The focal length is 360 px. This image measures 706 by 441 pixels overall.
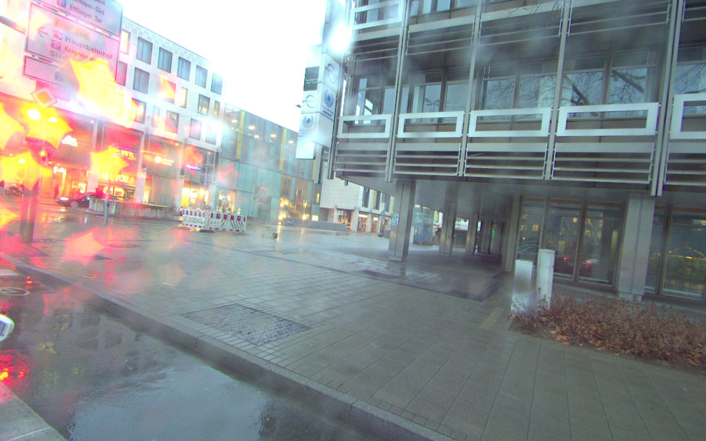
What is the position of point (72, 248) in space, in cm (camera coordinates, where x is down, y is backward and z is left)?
(44, -908, 706)

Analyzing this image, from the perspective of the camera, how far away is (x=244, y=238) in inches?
809

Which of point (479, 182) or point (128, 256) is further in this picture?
point (479, 182)

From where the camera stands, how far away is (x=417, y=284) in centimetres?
967

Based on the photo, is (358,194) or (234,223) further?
(358,194)

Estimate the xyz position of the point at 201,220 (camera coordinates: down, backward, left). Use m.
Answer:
(-0.50, -19.31, 8.16)

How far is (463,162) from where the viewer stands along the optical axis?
11671mm

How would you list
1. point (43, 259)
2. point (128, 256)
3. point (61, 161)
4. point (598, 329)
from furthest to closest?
point (61, 161)
point (128, 256)
point (43, 259)
point (598, 329)

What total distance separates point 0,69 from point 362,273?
10082mm

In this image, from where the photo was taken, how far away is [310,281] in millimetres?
8003

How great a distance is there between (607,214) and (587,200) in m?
4.10

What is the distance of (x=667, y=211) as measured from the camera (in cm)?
1252

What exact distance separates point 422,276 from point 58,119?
4685 cm

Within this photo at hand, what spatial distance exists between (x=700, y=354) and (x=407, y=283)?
5491mm

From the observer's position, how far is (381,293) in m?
7.50

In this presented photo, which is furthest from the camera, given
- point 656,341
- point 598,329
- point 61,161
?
point 61,161

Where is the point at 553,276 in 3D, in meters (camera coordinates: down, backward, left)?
(0.88, -7.20, -3.96)

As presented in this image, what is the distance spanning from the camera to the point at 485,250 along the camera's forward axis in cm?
3396

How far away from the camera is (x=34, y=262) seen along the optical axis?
23.4 feet

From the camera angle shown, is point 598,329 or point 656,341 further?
point 598,329

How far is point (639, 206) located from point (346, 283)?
29.7 ft

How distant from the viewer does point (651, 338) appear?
5.87 meters

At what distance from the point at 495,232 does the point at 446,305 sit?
95.7 feet
